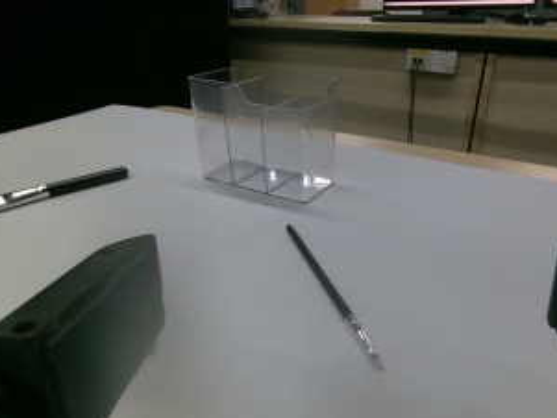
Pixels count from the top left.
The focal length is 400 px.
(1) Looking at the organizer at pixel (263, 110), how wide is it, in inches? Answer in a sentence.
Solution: The width across the organizer at pixel (263, 110) works out to 5.2 inches.
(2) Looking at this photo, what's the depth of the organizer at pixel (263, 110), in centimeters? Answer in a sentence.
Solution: The organizer at pixel (263, 110) is at a depth of 33.3 centimeters.
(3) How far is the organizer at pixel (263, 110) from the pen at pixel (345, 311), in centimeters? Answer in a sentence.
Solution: The distance of the organizer at pixel (263, 110) from the pen at pixel (345, 311) is about 18.6 centimeters.
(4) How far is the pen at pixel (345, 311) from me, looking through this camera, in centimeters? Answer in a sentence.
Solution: The pen at pixel (345, 311) sits 23.4 centimeters from the camera.
